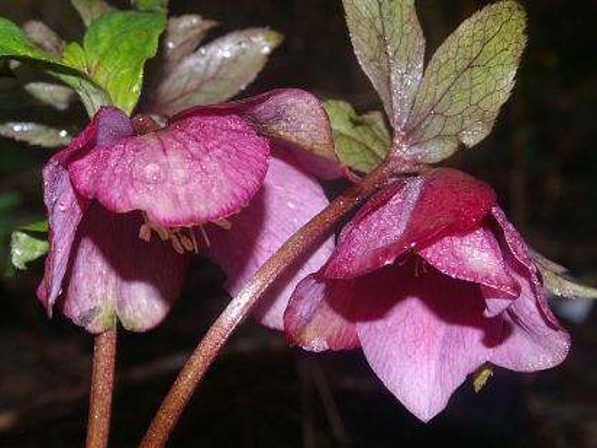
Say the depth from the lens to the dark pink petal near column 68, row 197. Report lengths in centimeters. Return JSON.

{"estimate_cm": 28.9}

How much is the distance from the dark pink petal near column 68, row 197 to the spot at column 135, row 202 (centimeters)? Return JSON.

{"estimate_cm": 2.1}

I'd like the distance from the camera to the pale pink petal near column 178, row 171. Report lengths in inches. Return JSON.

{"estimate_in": 11.0}

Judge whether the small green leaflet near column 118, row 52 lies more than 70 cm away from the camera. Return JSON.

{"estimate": false}

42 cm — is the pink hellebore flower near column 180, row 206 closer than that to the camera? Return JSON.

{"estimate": true}

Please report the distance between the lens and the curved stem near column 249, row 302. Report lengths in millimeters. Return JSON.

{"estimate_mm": 291}

